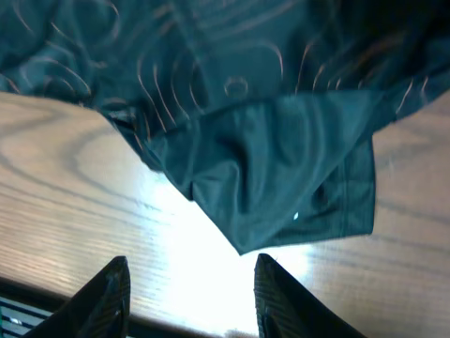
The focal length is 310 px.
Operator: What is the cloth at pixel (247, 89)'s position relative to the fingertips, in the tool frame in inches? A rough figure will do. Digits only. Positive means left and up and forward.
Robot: (-2, 1, 6)
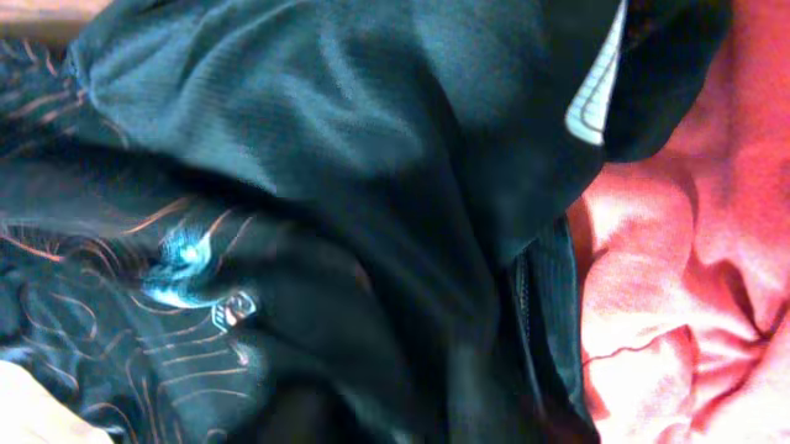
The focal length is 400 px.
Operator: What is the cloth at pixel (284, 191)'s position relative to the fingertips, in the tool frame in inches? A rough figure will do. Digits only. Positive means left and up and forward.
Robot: (2, 1, 3)
